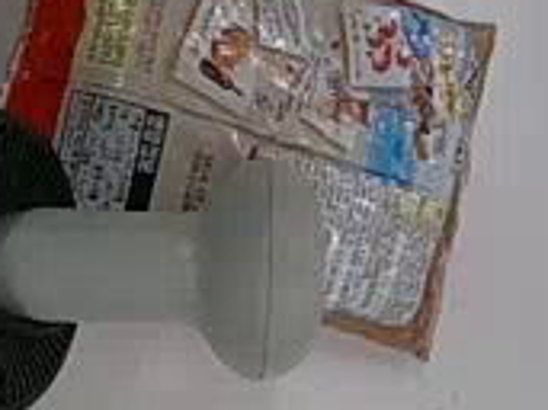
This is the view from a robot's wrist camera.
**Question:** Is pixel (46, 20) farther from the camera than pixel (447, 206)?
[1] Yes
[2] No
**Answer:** [2]

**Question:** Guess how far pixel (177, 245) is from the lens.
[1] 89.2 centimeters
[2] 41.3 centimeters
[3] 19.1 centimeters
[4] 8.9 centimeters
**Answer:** [3]

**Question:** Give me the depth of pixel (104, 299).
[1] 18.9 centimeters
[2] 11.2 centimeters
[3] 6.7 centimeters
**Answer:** [1]

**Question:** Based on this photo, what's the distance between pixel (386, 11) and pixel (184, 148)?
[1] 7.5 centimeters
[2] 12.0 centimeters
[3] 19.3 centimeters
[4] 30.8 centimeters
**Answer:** [2]

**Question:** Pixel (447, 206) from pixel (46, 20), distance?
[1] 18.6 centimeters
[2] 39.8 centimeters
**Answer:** [1]

